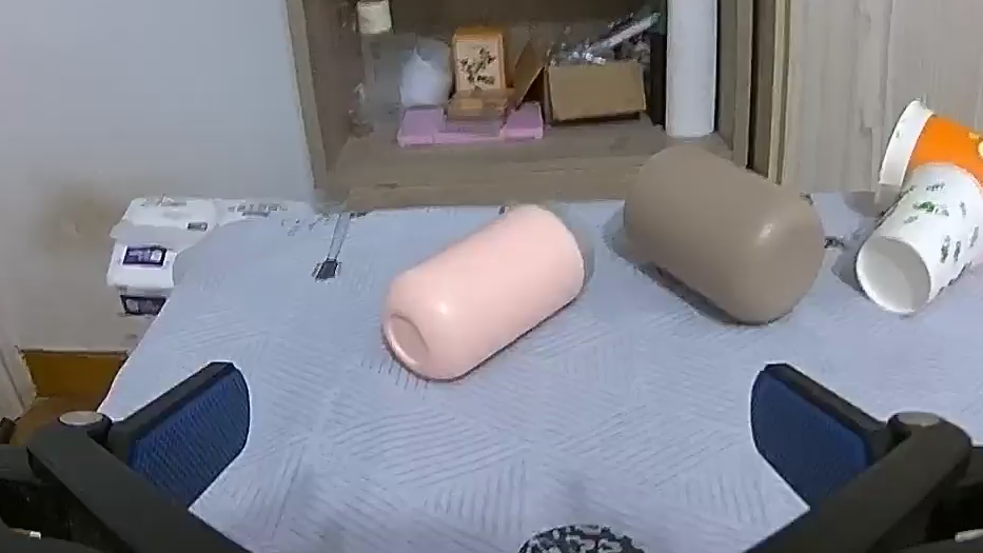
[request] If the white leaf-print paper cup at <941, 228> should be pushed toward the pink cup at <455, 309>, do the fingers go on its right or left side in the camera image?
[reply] right
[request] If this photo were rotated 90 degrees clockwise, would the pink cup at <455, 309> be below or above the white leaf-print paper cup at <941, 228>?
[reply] above
